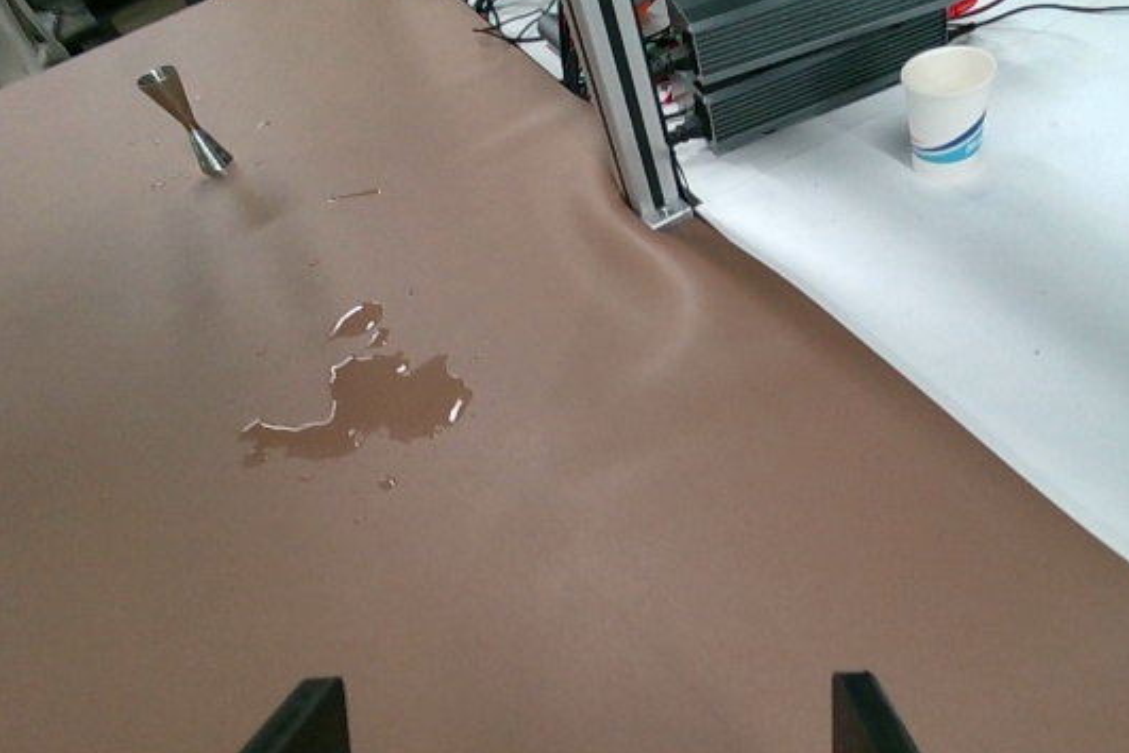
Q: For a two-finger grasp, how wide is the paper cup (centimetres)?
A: 5.6 centimeters
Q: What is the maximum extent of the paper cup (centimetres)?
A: 9.7 centimeters
